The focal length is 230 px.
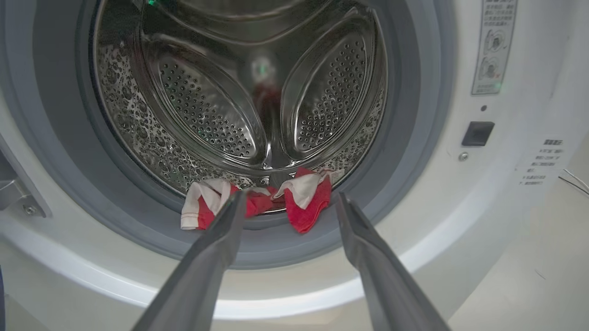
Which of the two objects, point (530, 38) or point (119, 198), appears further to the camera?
point (119, 198)

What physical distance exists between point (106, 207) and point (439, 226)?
1.009 ft

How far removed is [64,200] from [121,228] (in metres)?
0.052

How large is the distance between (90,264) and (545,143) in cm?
41.9

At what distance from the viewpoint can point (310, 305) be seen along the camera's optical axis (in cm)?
26.0

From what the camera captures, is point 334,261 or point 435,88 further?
point 334,261

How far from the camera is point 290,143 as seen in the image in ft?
1.843

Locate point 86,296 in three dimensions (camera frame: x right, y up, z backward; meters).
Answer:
(-0.233, -0.132, -0.239)

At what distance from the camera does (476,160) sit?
7.00 inches

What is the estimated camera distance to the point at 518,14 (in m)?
0.124

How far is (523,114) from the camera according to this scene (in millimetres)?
152

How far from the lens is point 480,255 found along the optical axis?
0.740 ft

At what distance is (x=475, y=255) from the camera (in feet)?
0.734

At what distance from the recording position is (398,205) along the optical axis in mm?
204

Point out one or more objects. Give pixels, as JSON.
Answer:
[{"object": "clothes", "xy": [305, 202]}]

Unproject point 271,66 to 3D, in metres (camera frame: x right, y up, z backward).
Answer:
(-0.048, 0.220, -0.444)

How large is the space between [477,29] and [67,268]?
0.397 metres

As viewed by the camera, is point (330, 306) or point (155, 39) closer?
point (330, 306)
